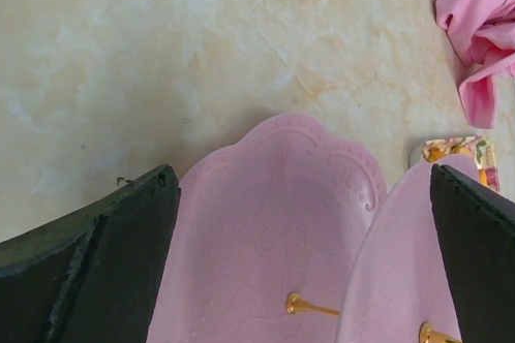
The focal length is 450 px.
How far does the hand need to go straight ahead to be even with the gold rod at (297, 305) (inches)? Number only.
0.7
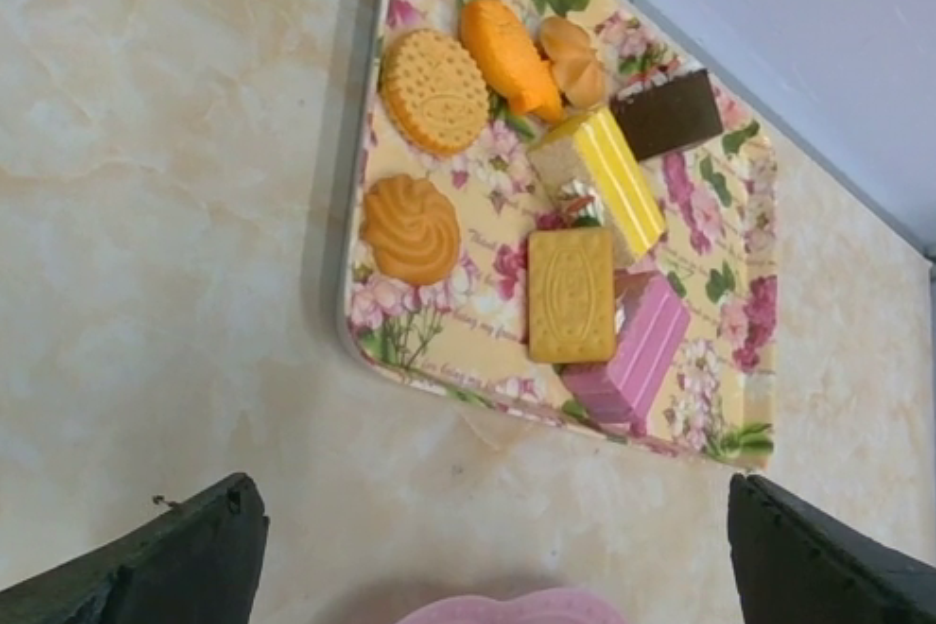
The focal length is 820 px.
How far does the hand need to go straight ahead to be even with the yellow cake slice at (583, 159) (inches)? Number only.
8.5
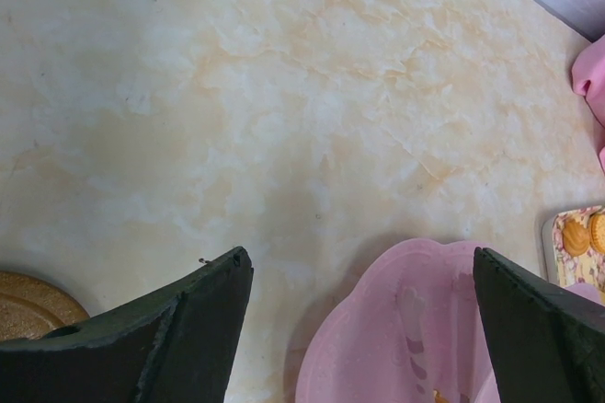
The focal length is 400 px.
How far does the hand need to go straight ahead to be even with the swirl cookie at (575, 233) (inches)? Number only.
7.1
